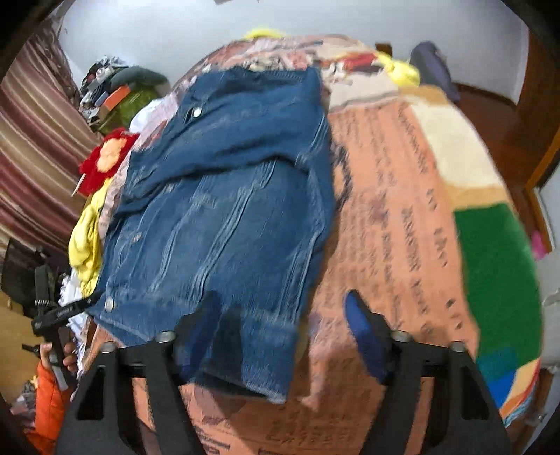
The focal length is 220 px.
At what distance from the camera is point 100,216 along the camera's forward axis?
1.376ft

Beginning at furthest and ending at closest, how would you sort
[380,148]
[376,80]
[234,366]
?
1. [376,80]
2. [380,148]
3. [234,366]

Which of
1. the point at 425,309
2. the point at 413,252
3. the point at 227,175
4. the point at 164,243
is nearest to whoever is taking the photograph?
the point at 425,309

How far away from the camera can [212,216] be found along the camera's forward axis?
0.215m

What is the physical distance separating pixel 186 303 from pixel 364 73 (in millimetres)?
487

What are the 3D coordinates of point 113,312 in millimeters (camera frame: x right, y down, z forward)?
(-194, 87, 178)

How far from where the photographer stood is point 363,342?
0.266ft

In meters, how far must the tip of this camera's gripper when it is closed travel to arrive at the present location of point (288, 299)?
0.014

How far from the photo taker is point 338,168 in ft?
0.805

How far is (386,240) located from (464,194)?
11.3 centimetres

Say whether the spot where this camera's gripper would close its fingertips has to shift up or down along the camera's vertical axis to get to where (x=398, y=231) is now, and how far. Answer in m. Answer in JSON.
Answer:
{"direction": "up", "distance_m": 0.041}

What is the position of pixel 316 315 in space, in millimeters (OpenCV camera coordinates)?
(28, 64, 164)

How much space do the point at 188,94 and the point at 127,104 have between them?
54.41 inches

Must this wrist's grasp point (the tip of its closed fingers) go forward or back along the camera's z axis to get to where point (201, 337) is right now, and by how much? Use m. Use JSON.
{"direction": "back", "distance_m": 0.051}

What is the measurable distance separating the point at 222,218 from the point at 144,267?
0.344 feet

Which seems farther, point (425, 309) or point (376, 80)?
point (376, 80)

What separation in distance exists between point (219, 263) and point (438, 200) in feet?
0.715

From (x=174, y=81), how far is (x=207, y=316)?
2020mm

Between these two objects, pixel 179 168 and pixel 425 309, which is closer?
pixel 425 309

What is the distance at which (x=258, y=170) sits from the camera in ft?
0.812

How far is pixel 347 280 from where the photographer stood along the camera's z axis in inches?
6.81

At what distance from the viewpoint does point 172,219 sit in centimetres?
24.2

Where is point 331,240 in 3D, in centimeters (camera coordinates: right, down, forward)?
(4.7, 0.5, 20.1)

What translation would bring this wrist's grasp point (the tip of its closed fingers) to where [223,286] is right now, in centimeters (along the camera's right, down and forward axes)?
(-4.3, 0.0, 1.8)

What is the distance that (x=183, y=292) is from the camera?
0.516ft

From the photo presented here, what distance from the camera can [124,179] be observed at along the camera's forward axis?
481 millimetres

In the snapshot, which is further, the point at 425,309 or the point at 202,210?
the point at 202,210
